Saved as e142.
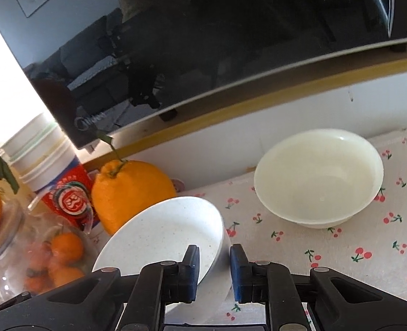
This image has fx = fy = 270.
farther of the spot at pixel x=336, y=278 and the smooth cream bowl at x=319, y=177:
the smooth cream bowl at x=319, y=177
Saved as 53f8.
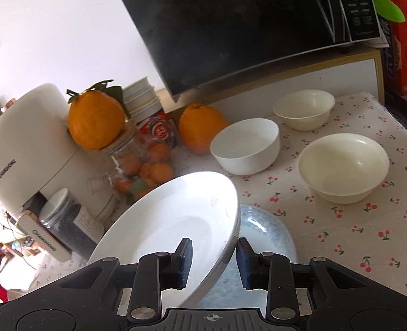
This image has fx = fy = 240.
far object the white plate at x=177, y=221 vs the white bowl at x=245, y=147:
the white bowl
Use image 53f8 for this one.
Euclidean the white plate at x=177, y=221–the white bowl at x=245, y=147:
232 mm
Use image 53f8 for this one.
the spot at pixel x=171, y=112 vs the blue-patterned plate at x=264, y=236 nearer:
the blue-patterned plate at x=264, y=236
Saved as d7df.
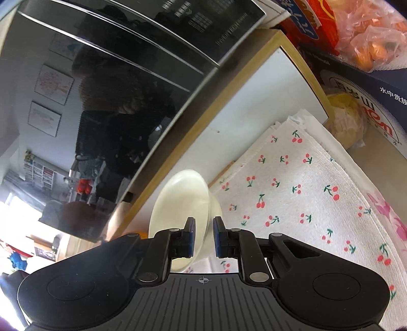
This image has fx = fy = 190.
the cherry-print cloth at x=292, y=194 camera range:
185 mm
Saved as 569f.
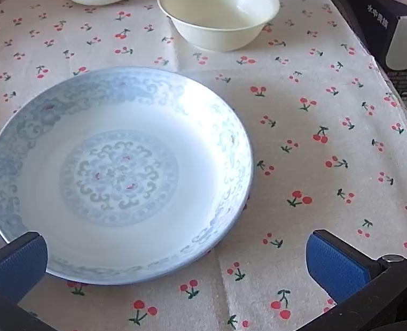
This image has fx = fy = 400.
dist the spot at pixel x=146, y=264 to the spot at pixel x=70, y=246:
49 mm
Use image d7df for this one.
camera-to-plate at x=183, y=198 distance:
189 mm
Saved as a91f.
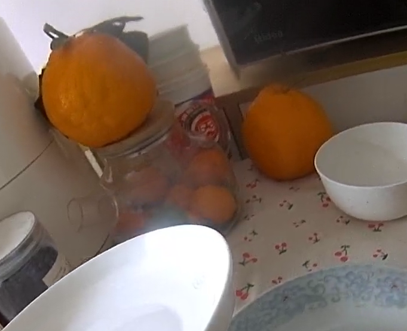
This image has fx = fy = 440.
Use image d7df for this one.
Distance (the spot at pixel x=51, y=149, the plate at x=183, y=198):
178 mm
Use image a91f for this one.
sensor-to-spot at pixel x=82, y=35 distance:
357 mm
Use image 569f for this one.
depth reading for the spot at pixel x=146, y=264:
227 mm
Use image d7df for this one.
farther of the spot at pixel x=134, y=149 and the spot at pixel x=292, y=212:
the spot at pixel x=134, y=149
